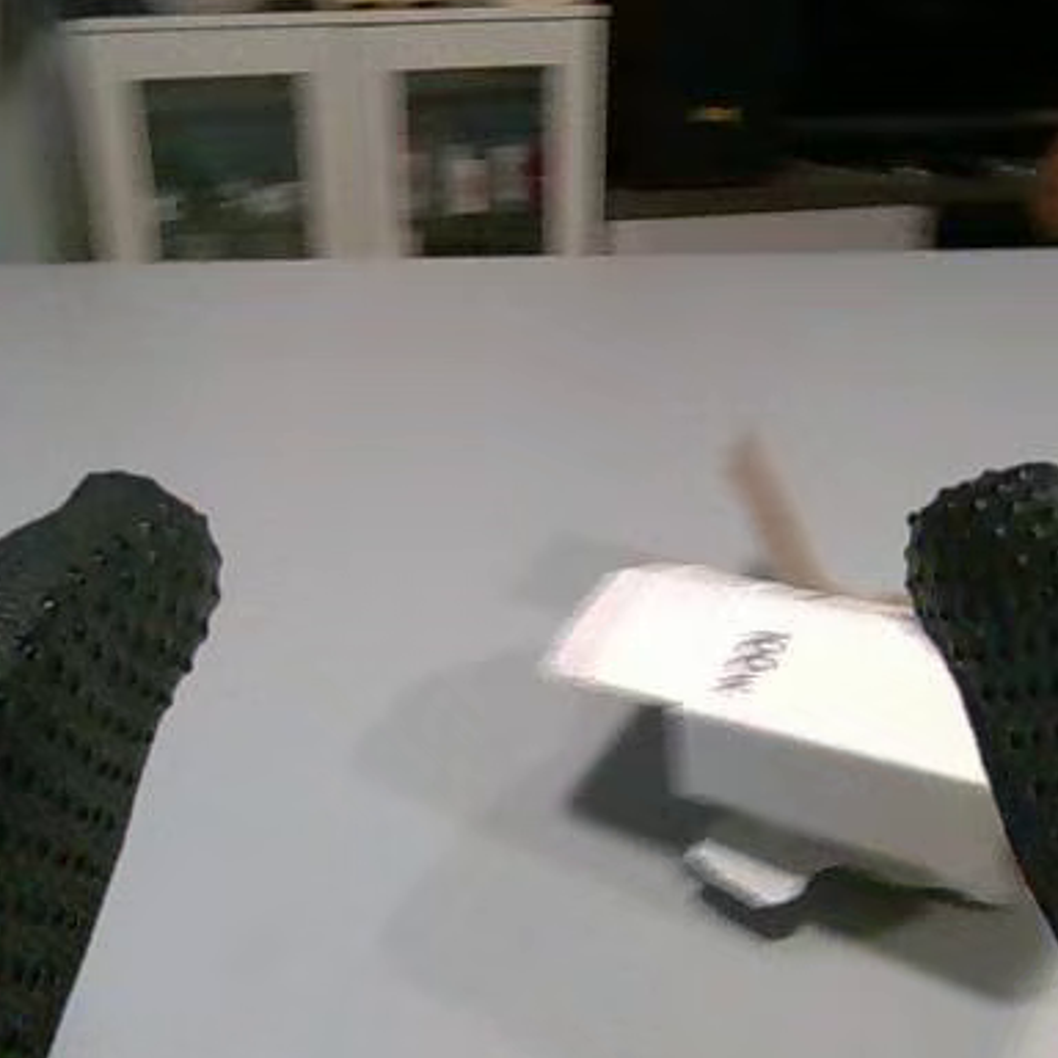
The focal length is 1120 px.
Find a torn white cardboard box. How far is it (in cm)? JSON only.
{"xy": [811, 703], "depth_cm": 21.7}
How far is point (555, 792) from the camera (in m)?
0.267
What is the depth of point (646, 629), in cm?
24.5
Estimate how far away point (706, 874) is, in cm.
23.9
